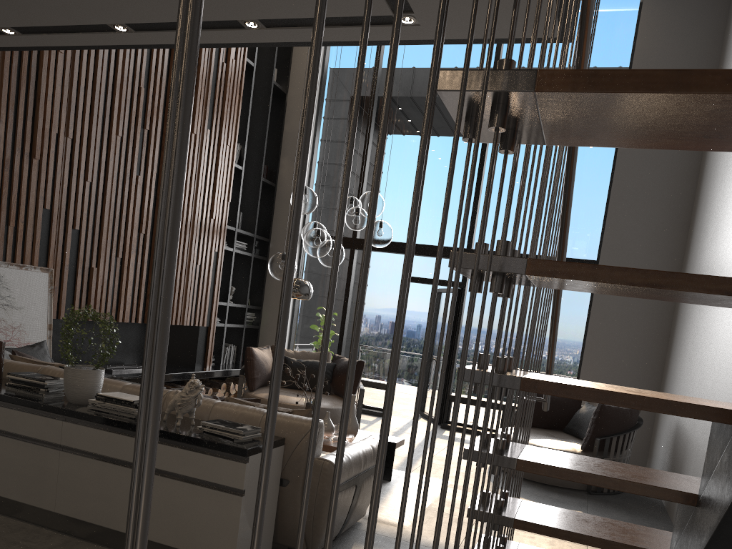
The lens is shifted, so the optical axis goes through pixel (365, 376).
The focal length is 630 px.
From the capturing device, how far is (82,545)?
3339 millimetres

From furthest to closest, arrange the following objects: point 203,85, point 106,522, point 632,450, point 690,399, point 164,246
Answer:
point 632,450, point 203,85, point 106,522, point 690,399, point 164,246

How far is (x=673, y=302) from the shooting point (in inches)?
302

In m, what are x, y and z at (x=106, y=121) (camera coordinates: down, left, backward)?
(-2.40, 2.45, -5.91)

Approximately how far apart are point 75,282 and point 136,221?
3.24ft

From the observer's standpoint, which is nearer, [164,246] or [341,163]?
[164,246]

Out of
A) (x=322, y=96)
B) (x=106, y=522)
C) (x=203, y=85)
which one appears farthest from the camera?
(x=322, y=96)

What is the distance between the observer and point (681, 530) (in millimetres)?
1573

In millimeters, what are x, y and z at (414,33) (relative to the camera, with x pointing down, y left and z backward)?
(-1484, -209, -2707)

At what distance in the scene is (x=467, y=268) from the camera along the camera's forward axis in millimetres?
1125

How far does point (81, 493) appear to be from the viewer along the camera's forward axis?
3389 mm

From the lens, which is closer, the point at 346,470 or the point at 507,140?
the point at 507,140

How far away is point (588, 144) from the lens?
1.04 meters

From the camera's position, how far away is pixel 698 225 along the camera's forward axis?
22.6 feet

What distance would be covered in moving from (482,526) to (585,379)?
23.0 feet

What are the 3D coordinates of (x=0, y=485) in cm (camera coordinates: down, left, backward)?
(62, 209, -358)

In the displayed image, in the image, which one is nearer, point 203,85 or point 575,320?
point 203,85

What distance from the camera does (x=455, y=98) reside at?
0.91 m

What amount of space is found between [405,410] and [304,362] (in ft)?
9.29

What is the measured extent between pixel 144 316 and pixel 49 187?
1.76 meters

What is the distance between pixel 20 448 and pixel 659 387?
7029 millimetres

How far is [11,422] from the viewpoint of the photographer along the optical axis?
11.6 feet

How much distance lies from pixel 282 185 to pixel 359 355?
2.79 metres
